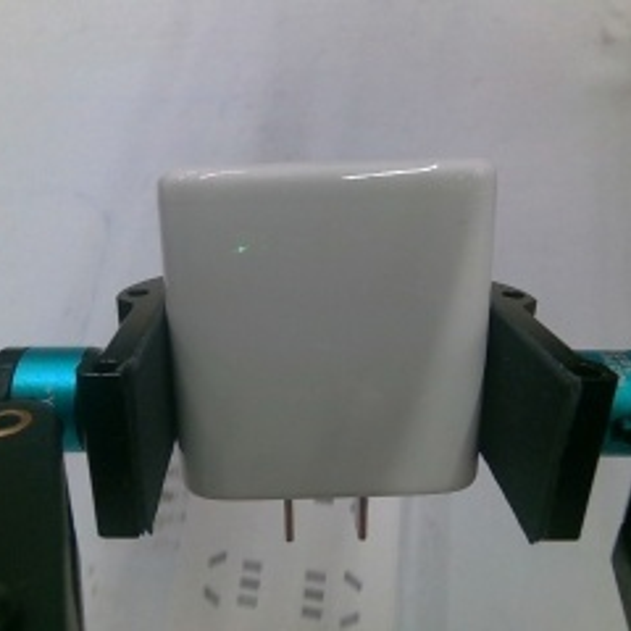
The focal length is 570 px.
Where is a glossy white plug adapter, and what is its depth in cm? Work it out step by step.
Location: (327, 256)
Endpoints: (326, 167), (333, 495)
Apparent span = √((333 − 326)² + (495 − 167)²) = 328 px
Actual span ≈ 5.2 cm
Distance = focal length × actual span / apparent span = 570 × 5.2 / 328 = 9.0 cm
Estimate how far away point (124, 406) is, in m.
0.08
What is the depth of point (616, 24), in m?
0.33
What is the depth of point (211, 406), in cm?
9.0
